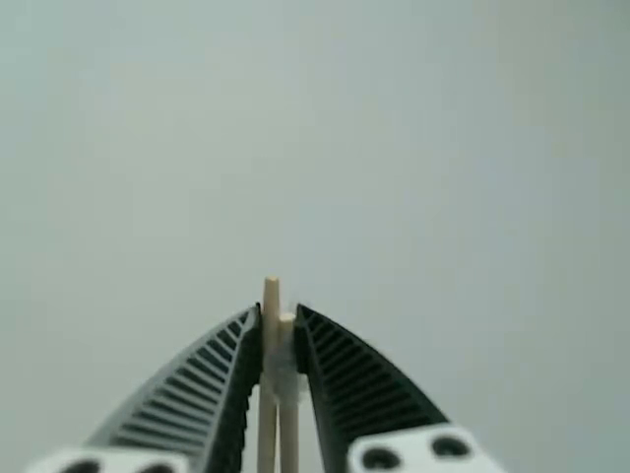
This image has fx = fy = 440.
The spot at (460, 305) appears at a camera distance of 45 centimeters.
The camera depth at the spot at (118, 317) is 40 centimeters.
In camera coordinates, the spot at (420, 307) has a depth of 44 centimeters.
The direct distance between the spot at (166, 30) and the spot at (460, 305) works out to 40 centimeters.
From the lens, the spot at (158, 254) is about 41 centimeters away.
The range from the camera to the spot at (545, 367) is 46 centimeters.
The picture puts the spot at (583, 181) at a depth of 49 centimeters.
